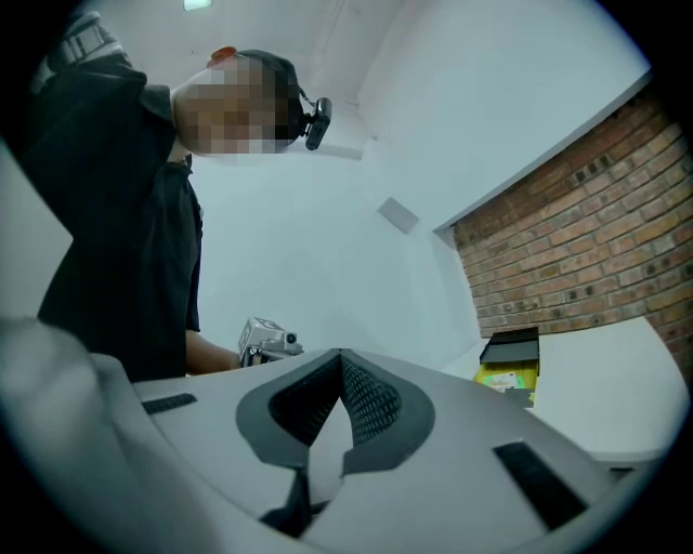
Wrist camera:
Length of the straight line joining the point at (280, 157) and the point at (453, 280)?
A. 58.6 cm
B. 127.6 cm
B. 127.6 cm
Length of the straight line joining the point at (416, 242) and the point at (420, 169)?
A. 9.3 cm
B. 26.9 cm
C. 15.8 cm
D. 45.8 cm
D. 45.8 cm
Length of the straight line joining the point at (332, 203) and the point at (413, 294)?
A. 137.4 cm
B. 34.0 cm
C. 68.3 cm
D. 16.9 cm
C. 68.3 cm
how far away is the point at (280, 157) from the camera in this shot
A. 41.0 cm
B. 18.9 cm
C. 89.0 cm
C. 89.0 cm
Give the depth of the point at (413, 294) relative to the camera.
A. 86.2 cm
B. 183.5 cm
A. 86.2 cm
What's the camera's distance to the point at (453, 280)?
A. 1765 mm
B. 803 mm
B. 803 mm
